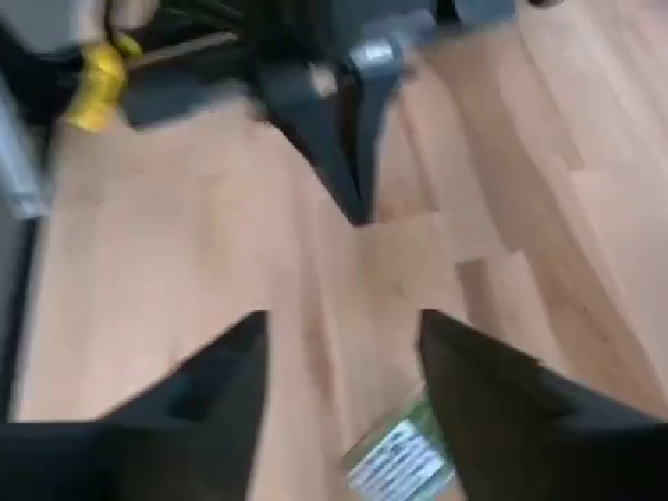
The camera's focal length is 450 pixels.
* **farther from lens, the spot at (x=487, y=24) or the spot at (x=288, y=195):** the spot at (x=288, y=195)
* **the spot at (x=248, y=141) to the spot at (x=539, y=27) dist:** 24.8 cm
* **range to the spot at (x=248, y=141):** 36.6 cm
